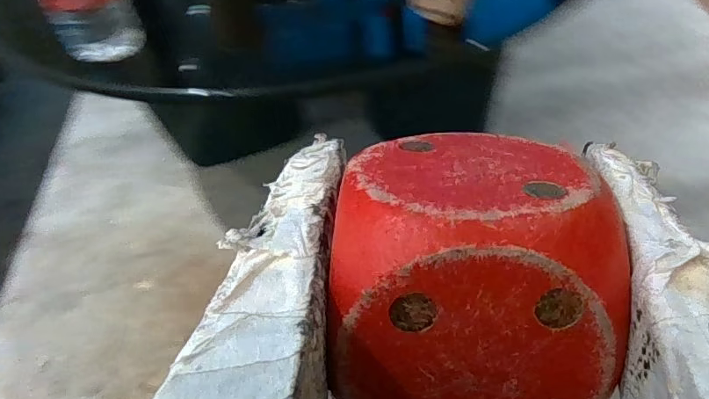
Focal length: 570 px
the surface at (543, 10) depth estimate = 60.7 cm.
the surface at (170, 11) depth estimate = 69.6 cm.
camera-to-surface at (329, 126) distance = 115.6 cm.
depth to the surface at (14, 134) = 131.1 cm.
estimated 3D distance, the surface at (653, 152) to the surface at (660, 113) = 12.3 cm.
